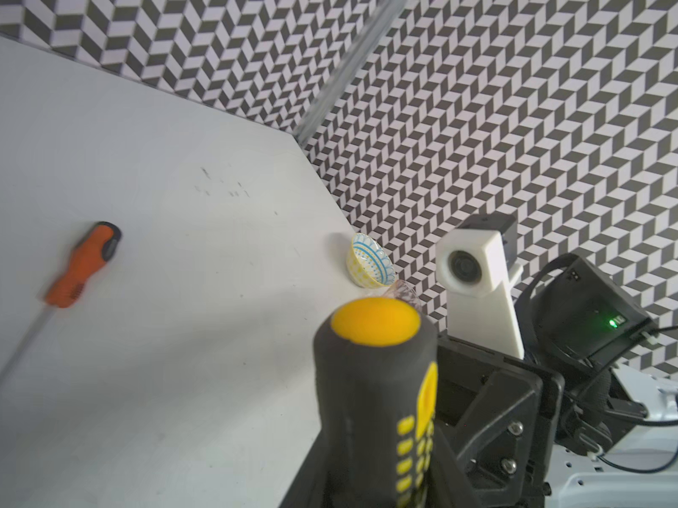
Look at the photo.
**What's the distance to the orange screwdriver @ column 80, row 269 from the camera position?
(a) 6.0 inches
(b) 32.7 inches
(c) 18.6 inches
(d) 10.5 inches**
d

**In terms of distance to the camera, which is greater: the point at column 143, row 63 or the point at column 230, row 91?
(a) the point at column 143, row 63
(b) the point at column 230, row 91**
b

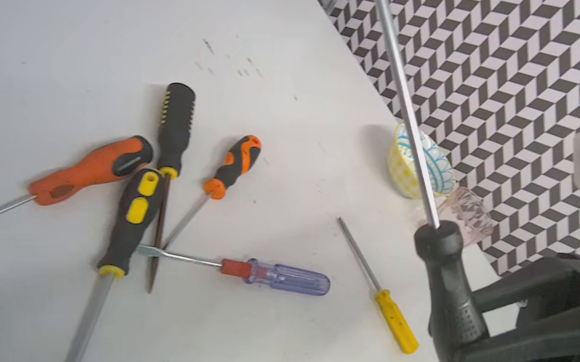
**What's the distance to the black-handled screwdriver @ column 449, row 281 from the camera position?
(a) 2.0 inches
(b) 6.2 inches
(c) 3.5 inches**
b

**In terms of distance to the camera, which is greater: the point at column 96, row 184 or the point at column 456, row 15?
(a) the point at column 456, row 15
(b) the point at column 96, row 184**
a

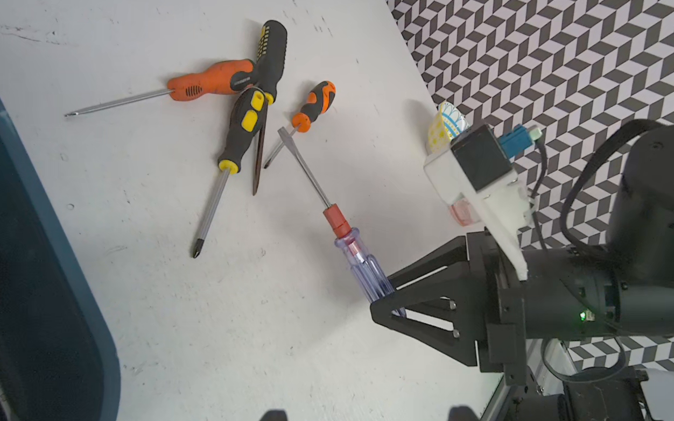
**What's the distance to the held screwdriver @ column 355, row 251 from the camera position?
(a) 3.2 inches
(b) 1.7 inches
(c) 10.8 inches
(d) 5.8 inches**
c

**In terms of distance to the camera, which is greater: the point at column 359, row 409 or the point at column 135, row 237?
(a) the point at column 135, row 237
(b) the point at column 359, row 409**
b

